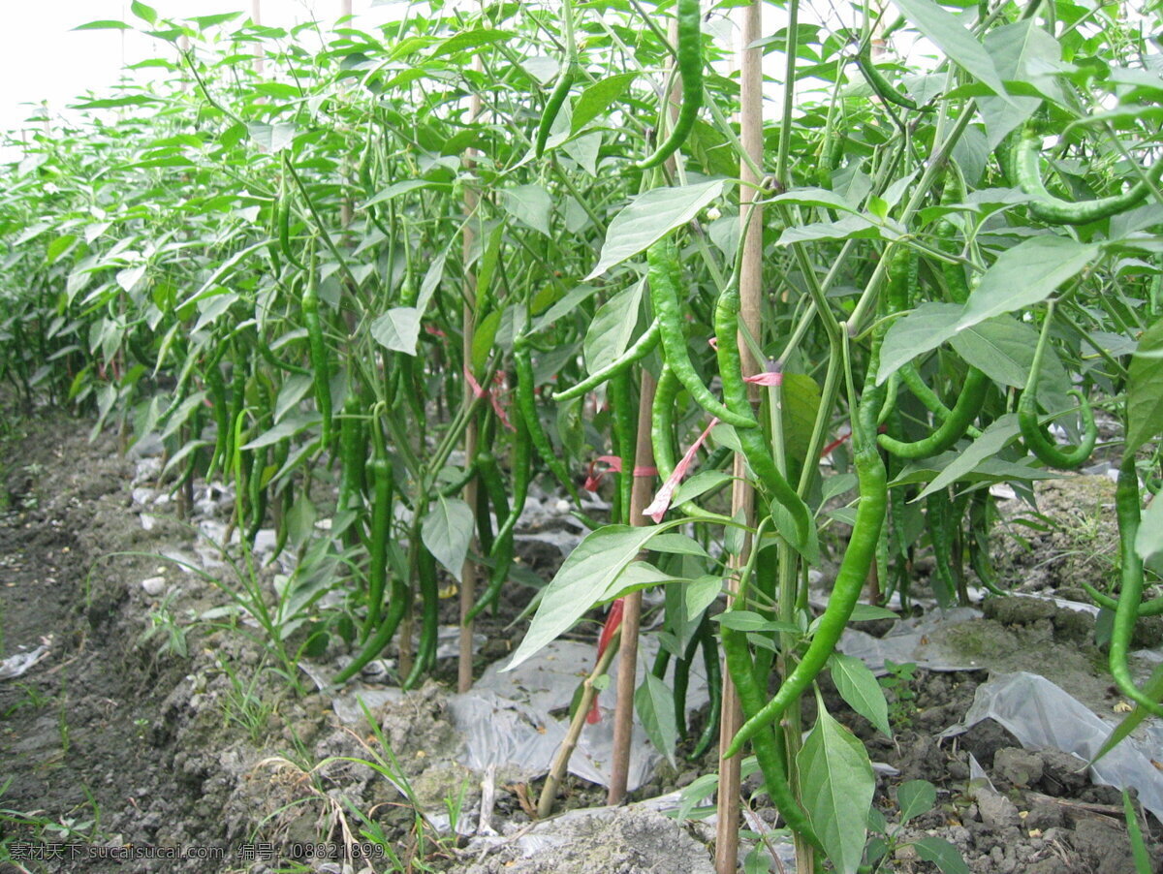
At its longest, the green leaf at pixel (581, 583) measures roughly 132 millimetres.
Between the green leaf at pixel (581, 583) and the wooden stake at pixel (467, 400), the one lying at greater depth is the wooden stake.
